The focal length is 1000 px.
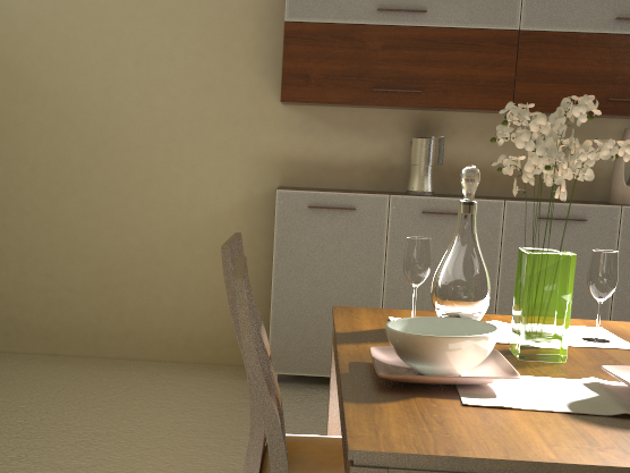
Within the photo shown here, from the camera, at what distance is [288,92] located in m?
5.13

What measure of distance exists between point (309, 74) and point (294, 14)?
0.30 metres

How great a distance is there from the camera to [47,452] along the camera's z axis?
12.8ft

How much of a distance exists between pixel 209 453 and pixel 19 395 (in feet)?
4.00

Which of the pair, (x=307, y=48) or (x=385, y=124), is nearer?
(x=307, y=48)

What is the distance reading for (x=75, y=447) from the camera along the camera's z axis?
3.97 metres

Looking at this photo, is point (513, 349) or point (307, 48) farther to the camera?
point (307, 48)

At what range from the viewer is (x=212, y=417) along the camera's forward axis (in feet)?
14.9

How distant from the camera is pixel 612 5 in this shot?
5098mm

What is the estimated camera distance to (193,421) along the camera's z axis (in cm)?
446

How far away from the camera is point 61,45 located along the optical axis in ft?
17.9

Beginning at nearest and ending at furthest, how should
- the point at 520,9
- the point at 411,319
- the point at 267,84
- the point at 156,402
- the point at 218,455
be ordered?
the point at 411,319
the point at 218,455
the point at 156,402
the point at 520,9
the point at 267,84

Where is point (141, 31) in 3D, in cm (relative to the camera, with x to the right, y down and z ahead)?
(-94, -110, 544)

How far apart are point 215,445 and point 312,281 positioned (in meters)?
1.33

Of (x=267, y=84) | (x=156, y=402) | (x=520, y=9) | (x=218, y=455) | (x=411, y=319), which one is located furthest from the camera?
(x=267, y=84)

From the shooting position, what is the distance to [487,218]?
519cm

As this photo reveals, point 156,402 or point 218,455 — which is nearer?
point 218,455

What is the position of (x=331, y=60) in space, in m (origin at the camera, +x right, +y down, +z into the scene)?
(0.08, -0.87, 5.12)

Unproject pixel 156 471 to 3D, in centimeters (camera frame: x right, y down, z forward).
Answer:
(-60, 89, 375)

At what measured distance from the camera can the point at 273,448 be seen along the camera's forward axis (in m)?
1.82

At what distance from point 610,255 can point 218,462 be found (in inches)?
76.0

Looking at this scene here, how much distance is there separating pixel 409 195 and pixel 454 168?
0.44 metres

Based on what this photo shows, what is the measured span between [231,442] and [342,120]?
6.71 ft
